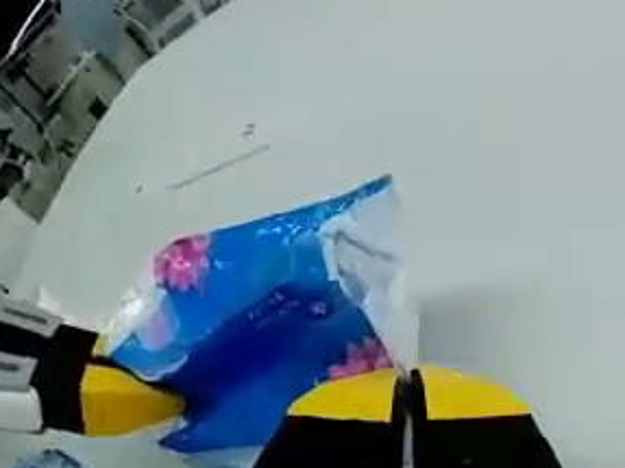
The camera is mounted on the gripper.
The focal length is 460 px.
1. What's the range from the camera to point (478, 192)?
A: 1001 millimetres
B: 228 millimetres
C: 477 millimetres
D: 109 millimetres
B
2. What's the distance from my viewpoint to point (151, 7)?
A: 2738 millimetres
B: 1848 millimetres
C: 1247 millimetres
A
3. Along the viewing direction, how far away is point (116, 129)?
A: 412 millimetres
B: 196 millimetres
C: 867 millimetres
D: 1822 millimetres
C
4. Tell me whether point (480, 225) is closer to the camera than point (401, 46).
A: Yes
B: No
A
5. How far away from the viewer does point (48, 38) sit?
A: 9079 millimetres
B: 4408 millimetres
B
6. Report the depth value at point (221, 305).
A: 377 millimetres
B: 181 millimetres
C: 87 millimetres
B
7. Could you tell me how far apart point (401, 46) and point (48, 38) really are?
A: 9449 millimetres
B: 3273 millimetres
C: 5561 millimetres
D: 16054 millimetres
C
